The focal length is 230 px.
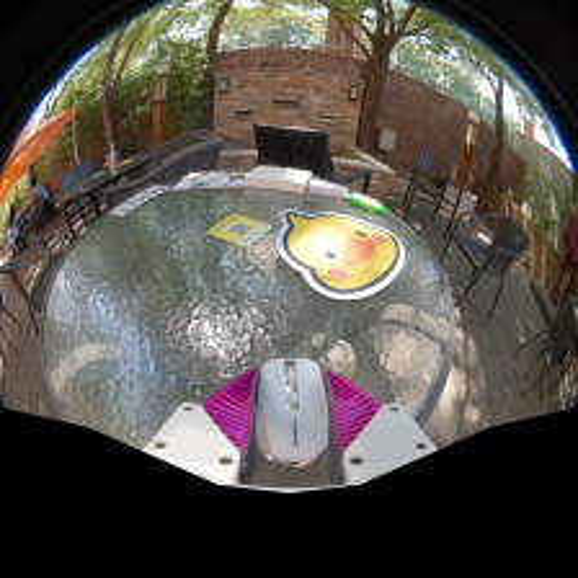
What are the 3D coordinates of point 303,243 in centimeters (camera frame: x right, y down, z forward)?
(2.2, -7.1, 35.6)

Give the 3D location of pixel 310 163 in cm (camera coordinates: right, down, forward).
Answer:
(10.1, -58.4, 94.4)

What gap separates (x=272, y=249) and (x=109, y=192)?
2.927 ft

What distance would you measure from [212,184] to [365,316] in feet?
1.653

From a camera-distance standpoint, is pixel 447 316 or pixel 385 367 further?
pixel 447 316

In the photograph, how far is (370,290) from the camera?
11.56 inches

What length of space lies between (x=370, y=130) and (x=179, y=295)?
13.869 feet

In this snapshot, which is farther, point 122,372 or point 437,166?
point 437,166

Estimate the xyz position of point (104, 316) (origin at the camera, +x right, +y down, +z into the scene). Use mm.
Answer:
(-241, 36, 216)

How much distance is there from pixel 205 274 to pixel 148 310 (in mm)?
91

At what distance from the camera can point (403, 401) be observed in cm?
18.4

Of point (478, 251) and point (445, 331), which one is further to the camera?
point (478, 251)

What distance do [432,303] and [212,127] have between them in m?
4.351

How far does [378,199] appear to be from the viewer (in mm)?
2413

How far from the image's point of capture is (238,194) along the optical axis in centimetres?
48.7

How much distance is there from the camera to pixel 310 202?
48.0 cm

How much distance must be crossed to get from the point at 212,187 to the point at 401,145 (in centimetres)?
452.7

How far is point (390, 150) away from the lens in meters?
3.483

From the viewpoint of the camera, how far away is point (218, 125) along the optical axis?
3.091 meters

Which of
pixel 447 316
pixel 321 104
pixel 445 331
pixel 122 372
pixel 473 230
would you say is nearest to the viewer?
pixel 122 372

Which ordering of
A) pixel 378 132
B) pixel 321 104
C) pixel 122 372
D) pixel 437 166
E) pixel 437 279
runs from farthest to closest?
pixel 378 132, pixel 321 104, pixel 437 166, pixel 437 279, pixel 122 372

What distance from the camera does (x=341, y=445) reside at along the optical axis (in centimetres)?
7.0

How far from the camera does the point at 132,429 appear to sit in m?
0.133
